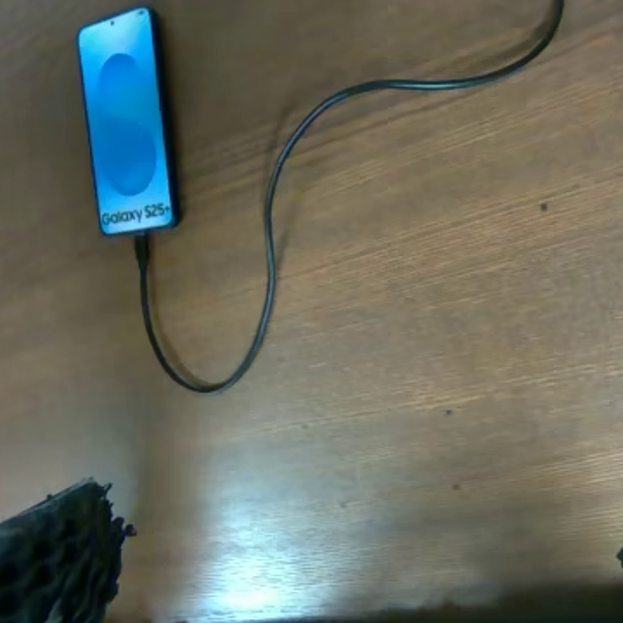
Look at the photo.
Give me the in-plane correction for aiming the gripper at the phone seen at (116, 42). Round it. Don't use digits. Twenty centimetres to the left, eight centimetres up
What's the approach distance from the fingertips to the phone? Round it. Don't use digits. Thirty-eight centimetres
